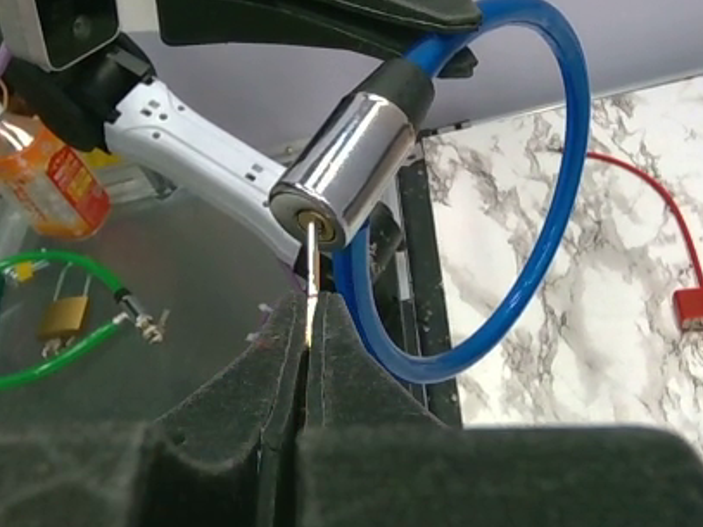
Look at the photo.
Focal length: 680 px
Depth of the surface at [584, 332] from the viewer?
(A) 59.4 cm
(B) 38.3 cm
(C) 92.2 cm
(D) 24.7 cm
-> (A) 59.4 cm
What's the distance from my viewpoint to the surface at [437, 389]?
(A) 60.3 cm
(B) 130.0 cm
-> (A) 60.3 cm
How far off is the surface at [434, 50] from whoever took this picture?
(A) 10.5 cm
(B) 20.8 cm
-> (B) 20.8 cm
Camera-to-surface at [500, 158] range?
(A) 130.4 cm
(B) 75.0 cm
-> (B) 75.0 cm
